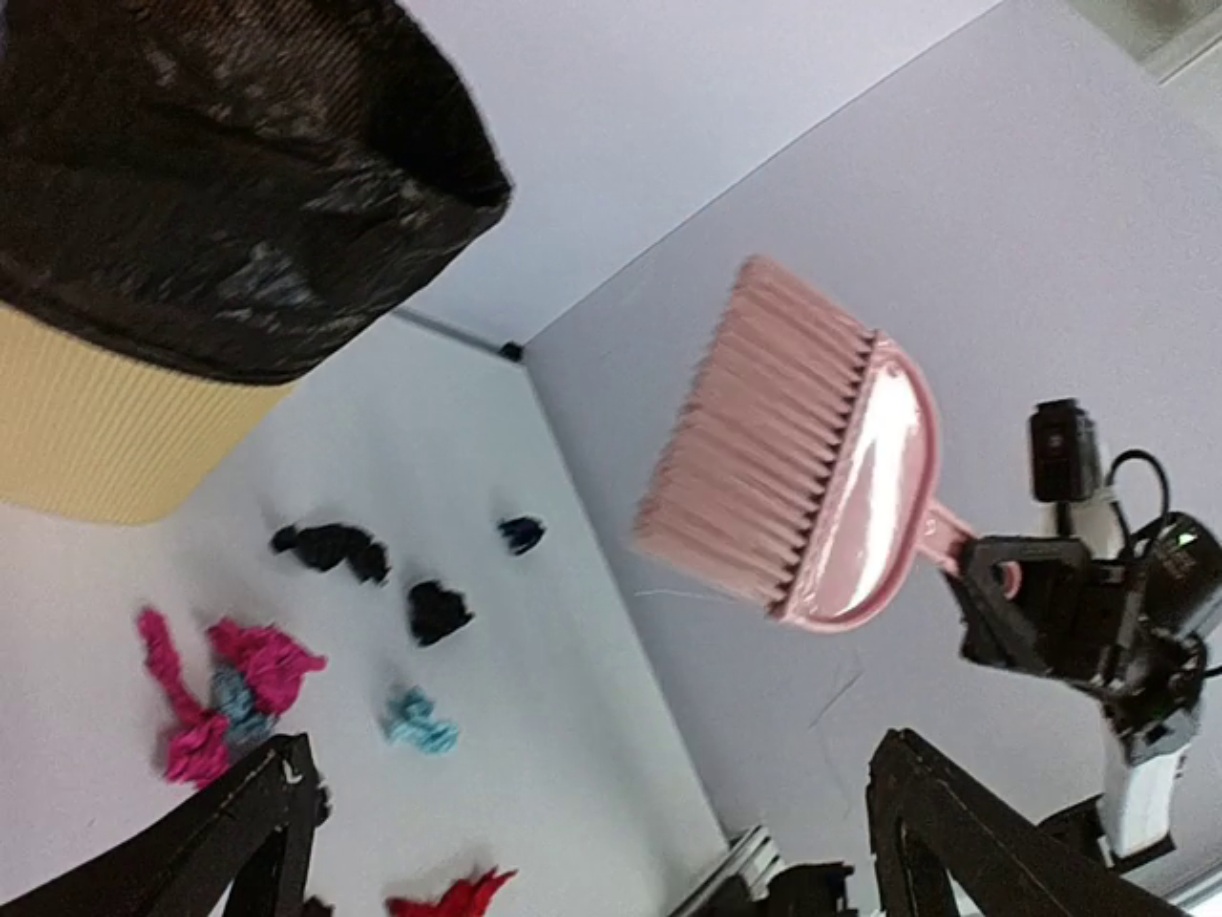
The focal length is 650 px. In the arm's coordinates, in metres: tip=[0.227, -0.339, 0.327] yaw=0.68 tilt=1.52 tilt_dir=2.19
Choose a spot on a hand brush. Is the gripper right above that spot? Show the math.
Hand brush: pixel (791, 497)
Going straight down, the gripper lands at: (85, 908)
Error right in the picture ≈ 0.060 m
Error up in the picture ≈ 0.115 m
Picture right, in the arm's axes = (cos(yaw), sin(yaw)) = (cos(0.68), sin(0.68)) = (0.778, 0.629)
Picture up, in the arm's axes = (-sin(yaw), cos(yaw)) = (-0.629, 0.778)
Move = error right × picture right + error up × picture up = 0.060 × (0.778, 0.629) + 0.115 × (-0.629, 0.778) = (-0.026, 0.127) m
Target = tip + move = (0.227, -0.339) + (-0.026, 0.127) = (0.201, -0.212) m
Length of the move = √((-0.026)² + 0.127²) = 0.130 m
Lined up (within 0.02 m)? 0.130 ≥ 0.02, so no
